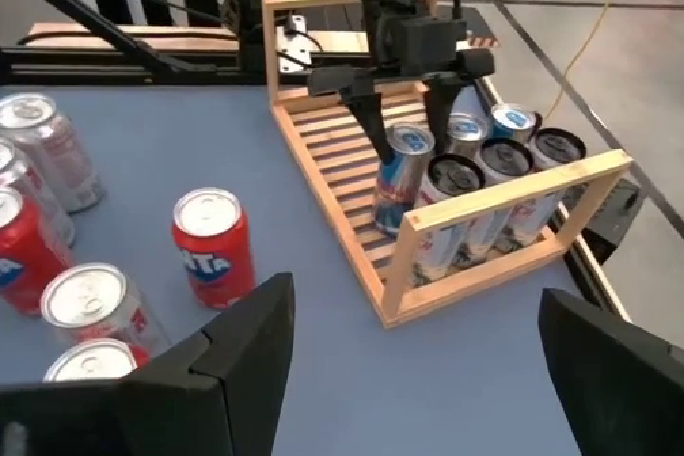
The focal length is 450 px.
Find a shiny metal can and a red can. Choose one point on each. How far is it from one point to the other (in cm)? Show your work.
Shiny metal can: at (411, 140), depth: about 45.1 cm
Red can: at (209, 225), depth: about 36.9 cm
Gap in the image plane: about 19.3 cm
Depth gap = 45.1 - 36.9 = 8.2 cm
Total distance = sqrt(gap in the image plane^2 + depth gap^2) = sqrt(19.3^2 + 8.2^2) = 21.0 cm
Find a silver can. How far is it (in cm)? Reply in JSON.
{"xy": [27, 121], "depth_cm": 41.8}
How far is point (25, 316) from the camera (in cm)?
41.7
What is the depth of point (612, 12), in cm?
317.9
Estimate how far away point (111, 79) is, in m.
0.645
